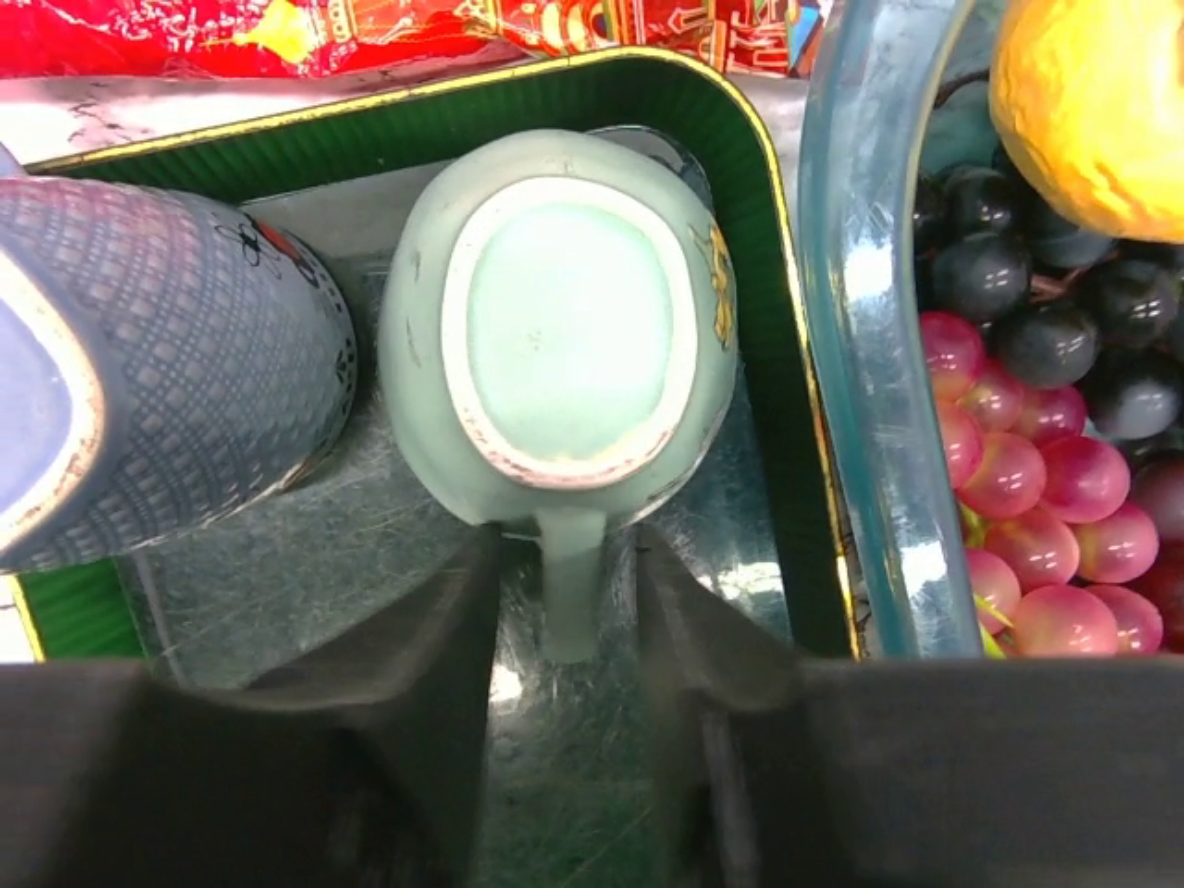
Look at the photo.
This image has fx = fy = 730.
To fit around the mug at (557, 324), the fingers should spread 6.3 centimeters.
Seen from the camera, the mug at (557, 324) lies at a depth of 11.5 centimeters.
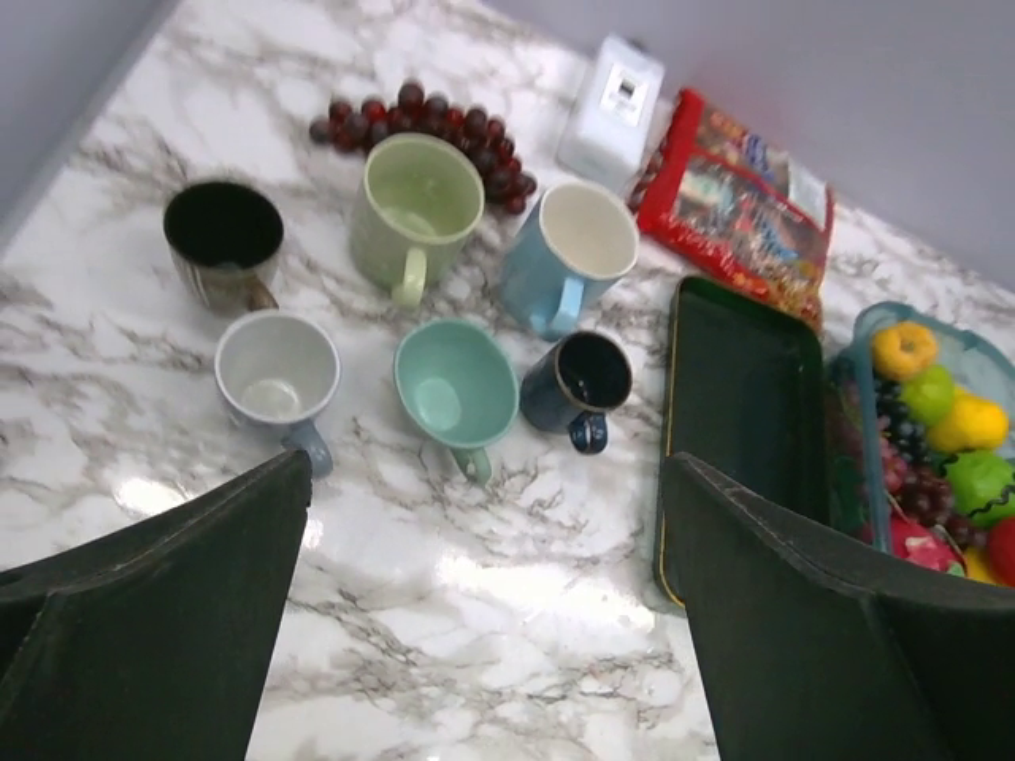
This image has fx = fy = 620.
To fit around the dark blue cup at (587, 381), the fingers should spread 6.8 centimeters.
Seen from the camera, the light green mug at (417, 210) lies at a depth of 50.0 centimeters.
